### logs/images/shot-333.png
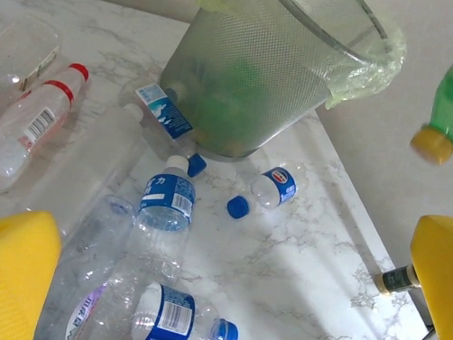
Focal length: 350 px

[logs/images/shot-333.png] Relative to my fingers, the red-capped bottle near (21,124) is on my left.
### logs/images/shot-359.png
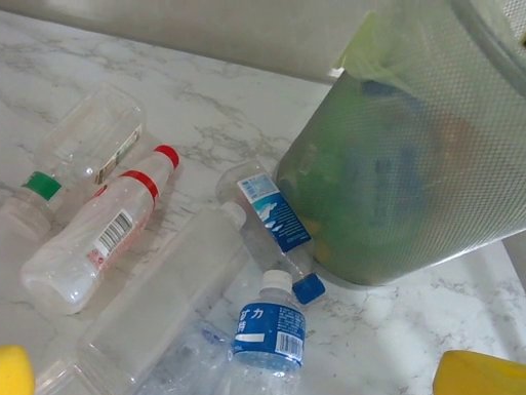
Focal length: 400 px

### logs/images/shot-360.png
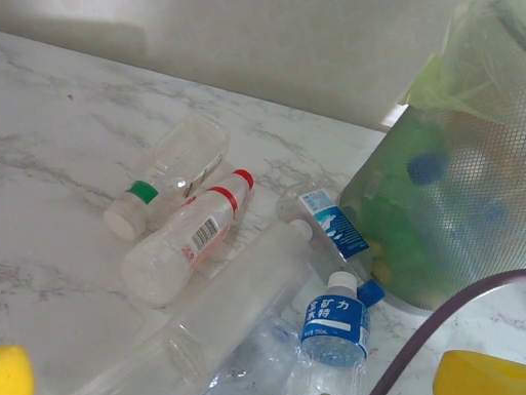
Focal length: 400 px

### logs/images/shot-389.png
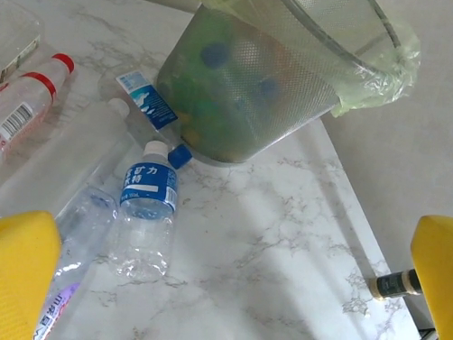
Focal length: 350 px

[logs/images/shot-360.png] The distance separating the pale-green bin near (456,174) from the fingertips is 14 inches.
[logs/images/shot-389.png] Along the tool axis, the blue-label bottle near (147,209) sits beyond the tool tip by 9 inches.
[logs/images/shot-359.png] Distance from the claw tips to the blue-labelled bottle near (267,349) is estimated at 10 inches.
